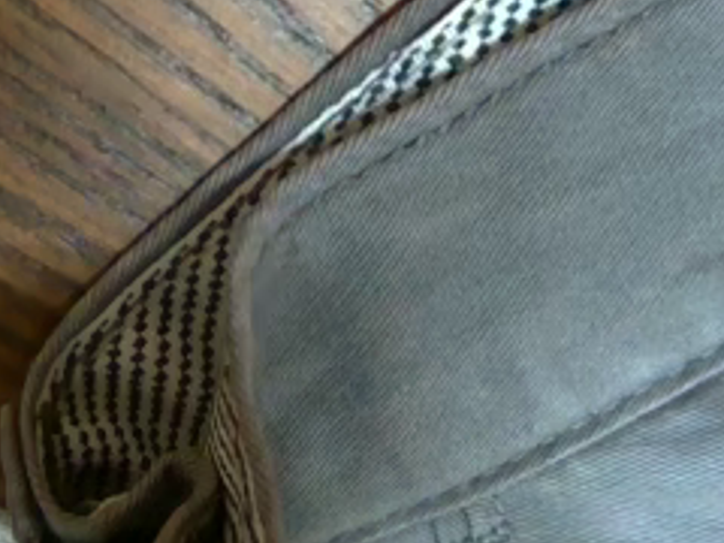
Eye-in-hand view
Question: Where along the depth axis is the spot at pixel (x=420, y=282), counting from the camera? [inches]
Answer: 3.8 inches

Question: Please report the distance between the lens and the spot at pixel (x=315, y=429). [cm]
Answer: 9.8 centimeters

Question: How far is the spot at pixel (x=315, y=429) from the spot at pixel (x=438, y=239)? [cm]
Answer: 2.2 centimeters

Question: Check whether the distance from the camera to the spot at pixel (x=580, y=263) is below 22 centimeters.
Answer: yes

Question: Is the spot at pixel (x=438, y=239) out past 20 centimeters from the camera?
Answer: no

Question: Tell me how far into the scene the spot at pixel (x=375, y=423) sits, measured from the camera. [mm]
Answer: 100 millimeters

